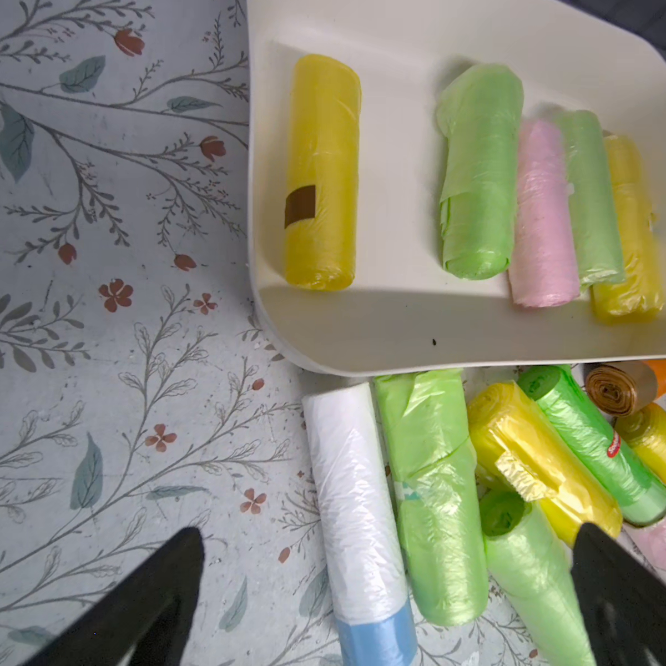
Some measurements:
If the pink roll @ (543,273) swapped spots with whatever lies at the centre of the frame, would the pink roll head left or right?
left

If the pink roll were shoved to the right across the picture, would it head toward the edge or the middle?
the edge

